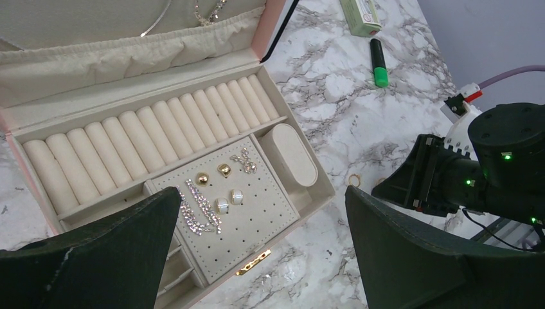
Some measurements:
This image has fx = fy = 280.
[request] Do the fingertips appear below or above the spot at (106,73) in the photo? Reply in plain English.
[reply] The fingertips appear below the spot at (106,73) in the photo.
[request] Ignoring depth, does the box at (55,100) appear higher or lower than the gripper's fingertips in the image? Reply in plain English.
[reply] In the image, the box at (55,100) appears higher than the gripper's fingertips.
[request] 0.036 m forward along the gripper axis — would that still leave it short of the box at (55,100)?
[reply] yep
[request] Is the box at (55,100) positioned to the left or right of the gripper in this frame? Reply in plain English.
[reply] In this image, the box at (55,100) sits on the gripper's left.
